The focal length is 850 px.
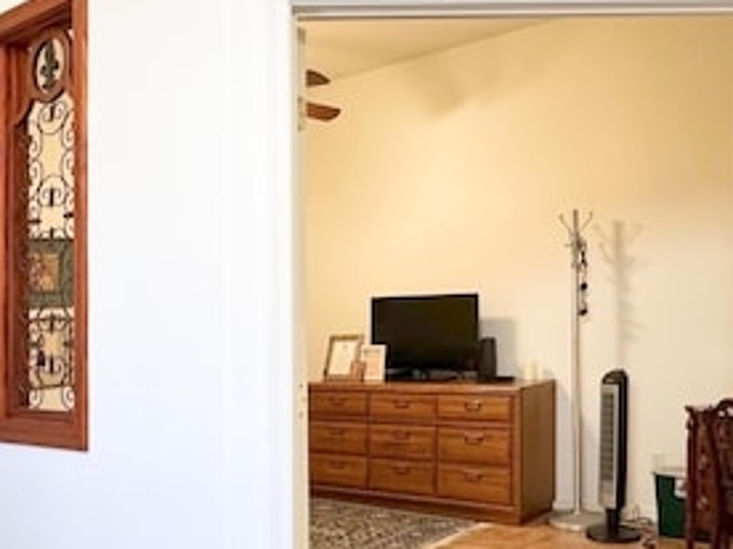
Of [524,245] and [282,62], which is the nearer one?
[282,62]

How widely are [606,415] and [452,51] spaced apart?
2.65m

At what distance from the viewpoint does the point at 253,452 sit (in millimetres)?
1872

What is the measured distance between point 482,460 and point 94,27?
350 cm

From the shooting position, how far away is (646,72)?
517 centimetres

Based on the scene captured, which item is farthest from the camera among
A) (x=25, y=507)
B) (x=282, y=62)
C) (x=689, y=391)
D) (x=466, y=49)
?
(x=466, y=49)

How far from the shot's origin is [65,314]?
2.47m

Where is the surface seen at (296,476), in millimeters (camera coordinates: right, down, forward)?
(-163, 466, 1903)

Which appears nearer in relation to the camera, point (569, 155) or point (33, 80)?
point (33, 80)

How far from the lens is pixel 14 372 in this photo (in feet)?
8.29

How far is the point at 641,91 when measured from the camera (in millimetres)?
5175

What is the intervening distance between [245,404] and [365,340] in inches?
165

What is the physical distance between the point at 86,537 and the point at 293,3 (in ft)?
4.74

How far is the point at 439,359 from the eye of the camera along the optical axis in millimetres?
5514

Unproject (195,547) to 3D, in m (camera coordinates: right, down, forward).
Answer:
(-0.41, 0.65, 1.93)

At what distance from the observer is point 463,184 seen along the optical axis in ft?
19.1

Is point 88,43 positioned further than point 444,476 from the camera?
No

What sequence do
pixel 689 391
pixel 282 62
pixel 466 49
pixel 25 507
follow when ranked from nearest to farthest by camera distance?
pixel 282 62 → pixel 25 507 → pixel 689 391 → pixel 466 49

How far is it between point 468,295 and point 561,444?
1.11 meters

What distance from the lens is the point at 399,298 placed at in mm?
5792

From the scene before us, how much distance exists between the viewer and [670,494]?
15.1 feet

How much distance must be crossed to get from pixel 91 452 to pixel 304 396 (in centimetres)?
63

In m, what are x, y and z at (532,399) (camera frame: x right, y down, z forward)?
(0.98, 0.75, 5.03)
